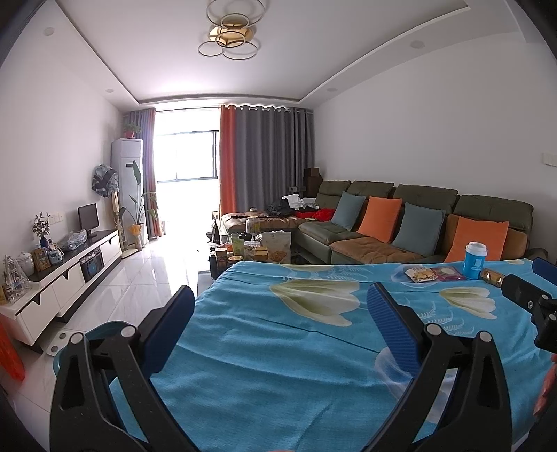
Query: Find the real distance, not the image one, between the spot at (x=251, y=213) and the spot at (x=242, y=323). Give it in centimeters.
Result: about 277.8 cm
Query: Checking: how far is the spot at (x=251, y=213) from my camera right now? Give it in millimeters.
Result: about 2994 mm
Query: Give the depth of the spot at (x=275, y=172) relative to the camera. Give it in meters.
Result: about 3.582 m
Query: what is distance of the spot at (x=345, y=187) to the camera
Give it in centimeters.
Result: about 253.3 cm
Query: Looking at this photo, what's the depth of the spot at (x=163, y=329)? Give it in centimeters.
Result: about 6.7 cm
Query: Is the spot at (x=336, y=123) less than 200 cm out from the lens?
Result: no
